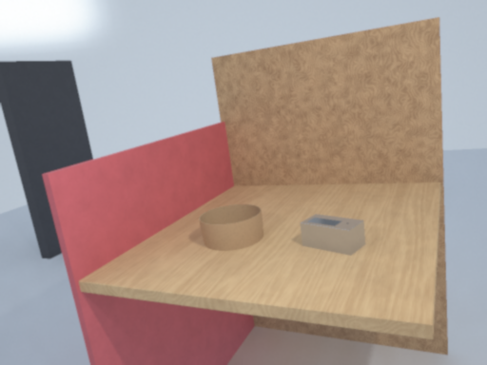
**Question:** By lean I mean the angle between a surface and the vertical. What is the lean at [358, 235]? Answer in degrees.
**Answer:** 0

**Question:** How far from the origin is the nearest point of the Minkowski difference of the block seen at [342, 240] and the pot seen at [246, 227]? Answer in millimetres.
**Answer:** 123

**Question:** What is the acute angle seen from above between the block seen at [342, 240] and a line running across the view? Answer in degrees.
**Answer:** 43

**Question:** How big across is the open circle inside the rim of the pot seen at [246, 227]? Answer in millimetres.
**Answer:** 168

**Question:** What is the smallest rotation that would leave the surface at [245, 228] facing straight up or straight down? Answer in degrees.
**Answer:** 88

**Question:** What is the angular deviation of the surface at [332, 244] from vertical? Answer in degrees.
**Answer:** 0

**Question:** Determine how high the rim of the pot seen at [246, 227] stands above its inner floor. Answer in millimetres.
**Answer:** 70

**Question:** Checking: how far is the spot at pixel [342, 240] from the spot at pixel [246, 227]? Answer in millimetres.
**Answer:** 250

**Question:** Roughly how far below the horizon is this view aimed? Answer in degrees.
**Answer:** 13

